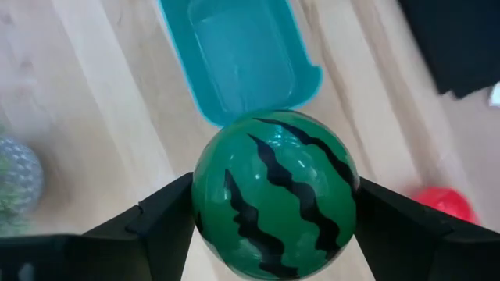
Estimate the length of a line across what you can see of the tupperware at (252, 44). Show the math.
Actual span: about 10.2 cm
Edges: (184, 70), (298, 27)
Span in the image = sqrt((298 - 184)^2 + (70 - 27)^2) = 122 px
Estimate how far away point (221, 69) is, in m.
0.249
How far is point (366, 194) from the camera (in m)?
0.088
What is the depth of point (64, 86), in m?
0.257
